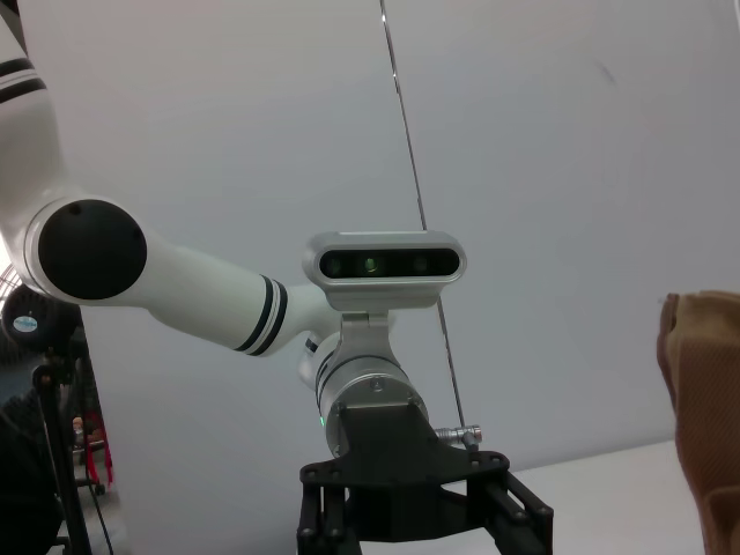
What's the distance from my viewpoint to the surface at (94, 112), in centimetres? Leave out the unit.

76.9

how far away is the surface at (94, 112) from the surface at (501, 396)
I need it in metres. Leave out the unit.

0.549

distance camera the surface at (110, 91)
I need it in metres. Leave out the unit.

0.769

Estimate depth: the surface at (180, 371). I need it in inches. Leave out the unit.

30.9

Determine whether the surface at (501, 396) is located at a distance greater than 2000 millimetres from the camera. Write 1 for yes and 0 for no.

0

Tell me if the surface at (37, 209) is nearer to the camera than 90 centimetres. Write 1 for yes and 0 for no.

1

